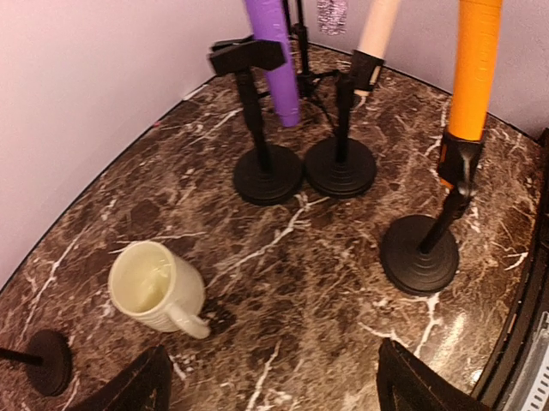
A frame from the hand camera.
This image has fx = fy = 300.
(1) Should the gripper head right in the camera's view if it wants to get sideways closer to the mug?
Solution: no
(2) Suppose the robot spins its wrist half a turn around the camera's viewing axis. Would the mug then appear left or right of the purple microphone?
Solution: right
